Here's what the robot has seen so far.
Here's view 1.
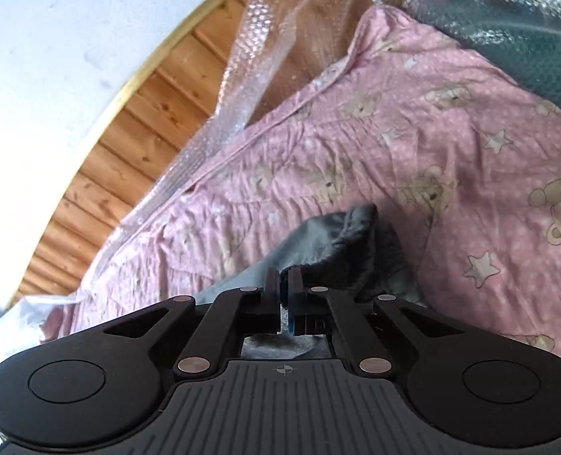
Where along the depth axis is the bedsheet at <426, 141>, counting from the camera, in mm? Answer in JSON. {"estimate_mm": 277}
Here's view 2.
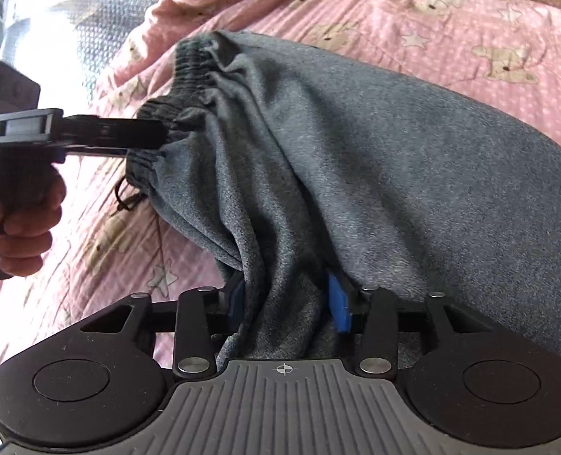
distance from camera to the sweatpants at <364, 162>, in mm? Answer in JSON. {"estimate_mm": 160}
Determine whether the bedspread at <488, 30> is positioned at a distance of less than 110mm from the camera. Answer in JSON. {"estimate": false}
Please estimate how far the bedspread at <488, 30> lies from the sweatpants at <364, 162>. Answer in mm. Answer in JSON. {"estimate_mm": 224}
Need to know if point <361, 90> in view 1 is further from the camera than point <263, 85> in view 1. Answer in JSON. {"estimate": false}
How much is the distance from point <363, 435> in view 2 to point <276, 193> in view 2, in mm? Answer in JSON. {"estimate_mm": 129}
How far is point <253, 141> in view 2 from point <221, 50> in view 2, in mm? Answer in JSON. {"estimate_mm": 107}
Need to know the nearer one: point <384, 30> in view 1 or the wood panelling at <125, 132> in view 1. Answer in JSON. {"estimate": "point <384, 30> in view 1"}
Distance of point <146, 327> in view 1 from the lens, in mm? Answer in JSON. {"estimate_mm": 75}
